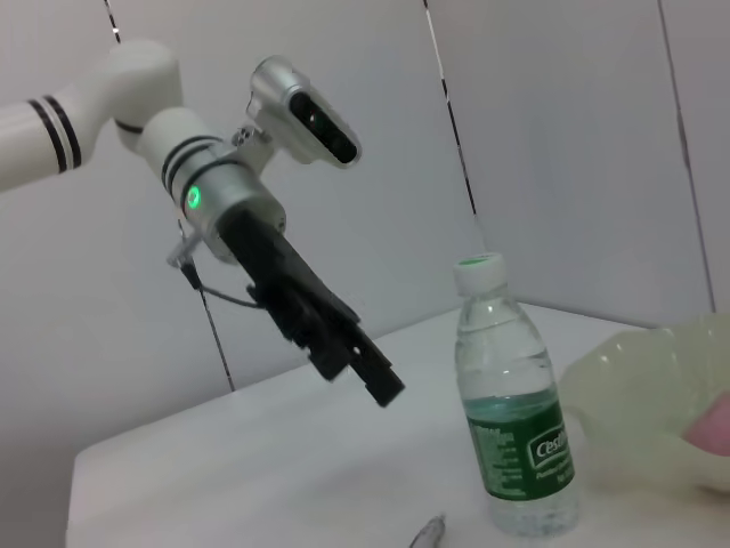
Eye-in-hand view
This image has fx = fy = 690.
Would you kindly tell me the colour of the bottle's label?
The bottle's label is mainly green.
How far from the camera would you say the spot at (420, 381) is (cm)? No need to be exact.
77 cm
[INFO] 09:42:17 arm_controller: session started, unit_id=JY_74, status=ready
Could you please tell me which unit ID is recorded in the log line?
The unit ID recorded in the log line is JY_74.
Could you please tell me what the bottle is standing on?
The bottle is standing on a smooth white table.
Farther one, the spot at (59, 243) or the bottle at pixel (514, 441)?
The spot at (59, 243)
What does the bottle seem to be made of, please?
Clear plastic
